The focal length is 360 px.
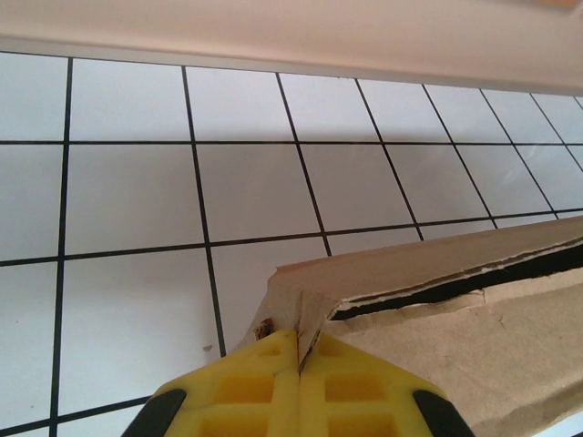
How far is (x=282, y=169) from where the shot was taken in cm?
33.5

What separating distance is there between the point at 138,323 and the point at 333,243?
165 mm

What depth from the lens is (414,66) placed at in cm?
48.1

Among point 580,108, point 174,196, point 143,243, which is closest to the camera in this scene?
point 143,243

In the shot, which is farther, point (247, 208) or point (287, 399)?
point (247, 208)

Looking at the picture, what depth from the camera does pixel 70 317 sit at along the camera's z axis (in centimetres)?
23.0

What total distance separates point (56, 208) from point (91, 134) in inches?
2.87

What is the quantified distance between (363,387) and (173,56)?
37.9 centimetres

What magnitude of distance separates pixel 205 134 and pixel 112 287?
156mm

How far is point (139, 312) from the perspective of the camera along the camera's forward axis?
0.24m

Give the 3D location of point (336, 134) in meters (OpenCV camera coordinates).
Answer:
(0.049, -0.090, 0.377)

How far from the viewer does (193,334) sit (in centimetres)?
24.7

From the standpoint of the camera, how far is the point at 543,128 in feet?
1.63

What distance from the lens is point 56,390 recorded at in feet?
0.69

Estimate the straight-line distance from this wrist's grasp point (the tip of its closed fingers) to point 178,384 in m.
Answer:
0.04

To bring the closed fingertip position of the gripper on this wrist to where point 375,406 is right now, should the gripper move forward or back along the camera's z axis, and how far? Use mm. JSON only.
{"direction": "back", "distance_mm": 34}

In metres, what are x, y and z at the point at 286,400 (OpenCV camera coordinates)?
(-0.001, 0.031, 0.062)

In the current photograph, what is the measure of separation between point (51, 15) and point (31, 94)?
0.285ft

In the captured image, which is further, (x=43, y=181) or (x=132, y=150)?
(x=132, y=150)

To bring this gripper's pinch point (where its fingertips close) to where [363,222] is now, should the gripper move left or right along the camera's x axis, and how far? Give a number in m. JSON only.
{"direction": "right", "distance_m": 0.067}

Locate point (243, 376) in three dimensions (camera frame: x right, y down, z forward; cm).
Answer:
(-0.9, 3.1, 7.1)

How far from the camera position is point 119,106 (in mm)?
318

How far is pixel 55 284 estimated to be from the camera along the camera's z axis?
23.7 cm

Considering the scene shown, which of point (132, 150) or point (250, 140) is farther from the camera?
point (250, 140)

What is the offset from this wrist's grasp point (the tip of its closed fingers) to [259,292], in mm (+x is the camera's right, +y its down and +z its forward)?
(-25, 20, 179)

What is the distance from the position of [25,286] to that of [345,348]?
23.8cm

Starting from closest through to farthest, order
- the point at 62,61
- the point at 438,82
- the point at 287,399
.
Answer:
the point at 287,399, the point at 62,61, the point at 438,82
